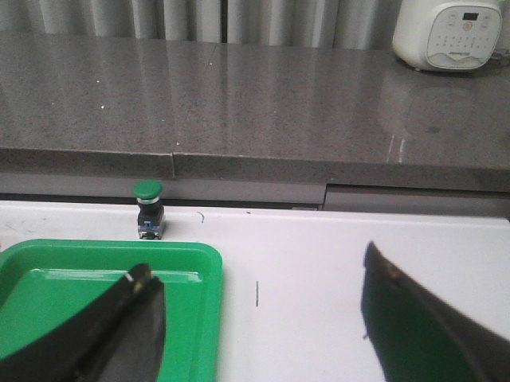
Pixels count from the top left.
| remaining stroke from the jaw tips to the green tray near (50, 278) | 30 cm |
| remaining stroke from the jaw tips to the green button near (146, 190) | 37 cm |
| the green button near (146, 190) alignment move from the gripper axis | Left 14 cm, down 12 cm |
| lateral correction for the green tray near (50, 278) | Left |
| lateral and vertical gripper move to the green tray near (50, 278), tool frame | Left 25 cm, down 20 cm |
